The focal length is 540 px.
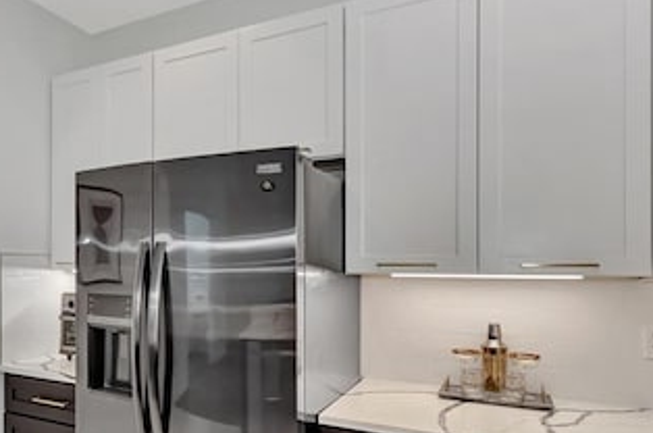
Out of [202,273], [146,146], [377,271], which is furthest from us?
[146,146]

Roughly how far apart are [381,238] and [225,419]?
2.86 feet

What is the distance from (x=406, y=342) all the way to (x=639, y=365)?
78 centimetres

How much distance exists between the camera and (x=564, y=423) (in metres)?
1.89

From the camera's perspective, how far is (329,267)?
6.69ft

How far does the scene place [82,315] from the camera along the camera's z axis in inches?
76.8

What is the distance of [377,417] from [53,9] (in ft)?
8.60

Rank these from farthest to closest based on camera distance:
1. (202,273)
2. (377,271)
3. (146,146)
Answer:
(146,146) > (377,271) > (202,273)

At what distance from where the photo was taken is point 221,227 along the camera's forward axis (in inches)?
70.0

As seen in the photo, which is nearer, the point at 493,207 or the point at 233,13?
the point at 493,207

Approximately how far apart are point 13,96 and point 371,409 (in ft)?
7.33

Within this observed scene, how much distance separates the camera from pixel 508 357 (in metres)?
2.19

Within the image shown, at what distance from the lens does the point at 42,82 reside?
8.98 ft

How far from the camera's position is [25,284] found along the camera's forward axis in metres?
2.55

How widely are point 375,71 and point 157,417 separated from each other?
148 cm

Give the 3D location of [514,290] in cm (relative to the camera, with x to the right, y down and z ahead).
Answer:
(69, 30, 231)

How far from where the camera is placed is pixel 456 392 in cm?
217

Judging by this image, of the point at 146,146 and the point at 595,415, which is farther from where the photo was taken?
the point at 146,146

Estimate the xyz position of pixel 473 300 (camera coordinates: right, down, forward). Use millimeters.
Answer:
(553, 349, 2336)

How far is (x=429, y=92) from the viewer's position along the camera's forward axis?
2.10 metres

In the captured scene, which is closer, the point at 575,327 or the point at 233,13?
the point at 575,327

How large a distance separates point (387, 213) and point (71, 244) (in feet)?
5.39

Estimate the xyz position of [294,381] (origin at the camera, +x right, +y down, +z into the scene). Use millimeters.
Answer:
(-110, 524, 1695)
